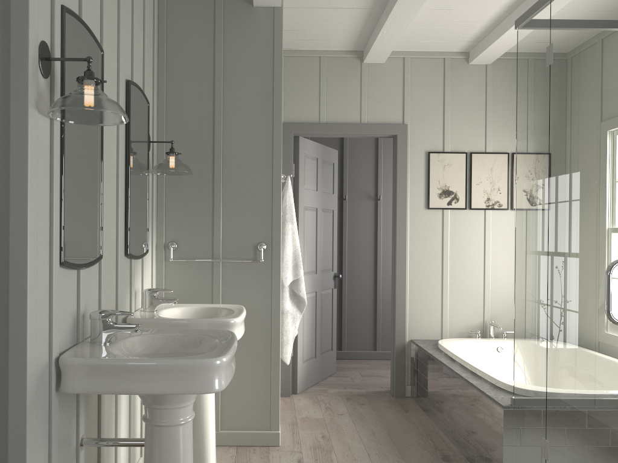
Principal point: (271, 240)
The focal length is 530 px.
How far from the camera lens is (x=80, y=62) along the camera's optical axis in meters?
1.86

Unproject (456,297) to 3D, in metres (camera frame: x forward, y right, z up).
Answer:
(4.30, 1.49, -0.47)

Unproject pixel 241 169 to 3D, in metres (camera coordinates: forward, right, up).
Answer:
(3.26, -0.19, 0.43)

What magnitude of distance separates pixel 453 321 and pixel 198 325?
2.59m

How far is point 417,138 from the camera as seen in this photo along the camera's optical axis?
4292 mm

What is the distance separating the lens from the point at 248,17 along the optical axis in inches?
128

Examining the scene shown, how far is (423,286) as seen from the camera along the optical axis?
430 cm

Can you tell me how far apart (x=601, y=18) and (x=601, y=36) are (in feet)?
0.21

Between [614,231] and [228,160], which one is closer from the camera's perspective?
[614,231]

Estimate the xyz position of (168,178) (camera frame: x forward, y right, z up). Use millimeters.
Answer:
(3256, -632, 377)

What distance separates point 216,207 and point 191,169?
281mm

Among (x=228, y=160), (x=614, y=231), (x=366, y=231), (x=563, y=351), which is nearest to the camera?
(x=614, y=231)

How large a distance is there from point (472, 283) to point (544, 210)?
2.06 meters

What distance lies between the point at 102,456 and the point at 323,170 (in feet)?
10.5

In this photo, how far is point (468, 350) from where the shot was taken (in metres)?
4.06

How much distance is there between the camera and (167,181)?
3.26m

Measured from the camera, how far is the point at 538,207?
2396mm

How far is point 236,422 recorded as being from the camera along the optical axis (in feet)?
10.7

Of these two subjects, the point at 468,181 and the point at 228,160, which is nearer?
the point at 228,160

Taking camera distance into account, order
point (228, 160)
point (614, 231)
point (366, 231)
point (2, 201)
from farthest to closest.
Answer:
1. point (366, 231)
2. point (228, 160)
3. point (614, 231)
4. point (2, 201)

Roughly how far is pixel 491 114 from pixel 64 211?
3662mm

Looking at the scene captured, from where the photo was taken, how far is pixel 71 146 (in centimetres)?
178

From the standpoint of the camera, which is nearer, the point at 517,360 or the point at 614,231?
the point at 614,231
